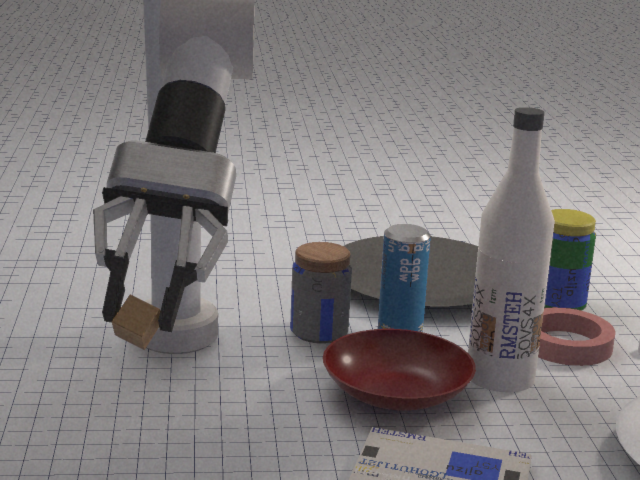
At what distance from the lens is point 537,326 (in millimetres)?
1209

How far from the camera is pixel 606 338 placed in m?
1.304

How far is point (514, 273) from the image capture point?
1174 mm

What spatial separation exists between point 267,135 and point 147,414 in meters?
1.068

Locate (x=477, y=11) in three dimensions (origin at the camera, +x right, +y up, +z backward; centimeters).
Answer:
(50.3, 72.9, -362.7)

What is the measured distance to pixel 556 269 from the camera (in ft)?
4.579

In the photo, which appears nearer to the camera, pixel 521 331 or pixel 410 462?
pixel 410 462

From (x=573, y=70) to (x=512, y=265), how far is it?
5.802 feet

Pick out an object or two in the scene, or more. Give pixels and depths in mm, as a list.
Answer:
- bottle (512,267): 1172 mm

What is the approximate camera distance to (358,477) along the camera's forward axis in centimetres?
103.3

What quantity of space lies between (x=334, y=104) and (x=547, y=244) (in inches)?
49.90

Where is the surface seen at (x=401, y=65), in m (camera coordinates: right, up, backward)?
(0.200, 0.429, -2.795)

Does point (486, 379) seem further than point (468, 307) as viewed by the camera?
No

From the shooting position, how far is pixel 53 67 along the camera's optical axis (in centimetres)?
260.9

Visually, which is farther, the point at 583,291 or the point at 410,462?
the point at 583,291

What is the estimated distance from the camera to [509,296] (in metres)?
1.183

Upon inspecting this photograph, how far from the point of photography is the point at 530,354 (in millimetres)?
1215

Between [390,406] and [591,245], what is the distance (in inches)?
15.62
